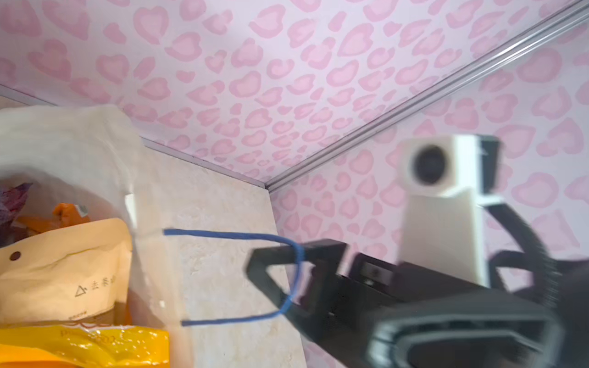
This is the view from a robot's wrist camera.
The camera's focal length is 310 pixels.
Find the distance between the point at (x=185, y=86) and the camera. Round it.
62 centimetres

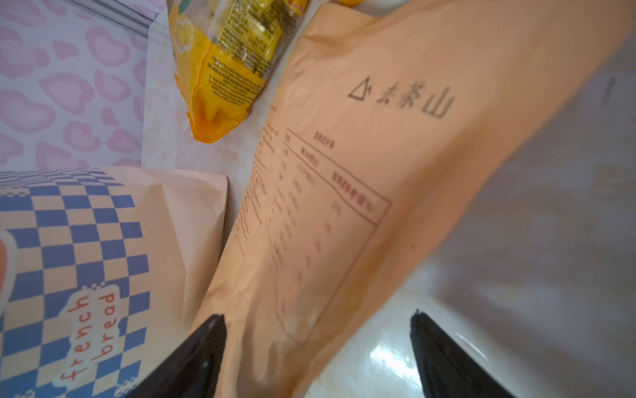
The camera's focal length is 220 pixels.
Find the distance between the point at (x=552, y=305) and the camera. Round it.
8 centimetres

